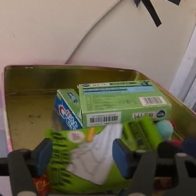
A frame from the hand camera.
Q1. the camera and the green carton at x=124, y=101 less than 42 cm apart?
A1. Yes.

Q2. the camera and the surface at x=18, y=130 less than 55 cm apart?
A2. Yes.

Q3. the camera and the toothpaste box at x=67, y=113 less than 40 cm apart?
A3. Yes.

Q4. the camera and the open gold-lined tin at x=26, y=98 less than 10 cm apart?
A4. No.

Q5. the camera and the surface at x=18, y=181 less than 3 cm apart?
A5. No.

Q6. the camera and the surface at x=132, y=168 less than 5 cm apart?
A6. No.

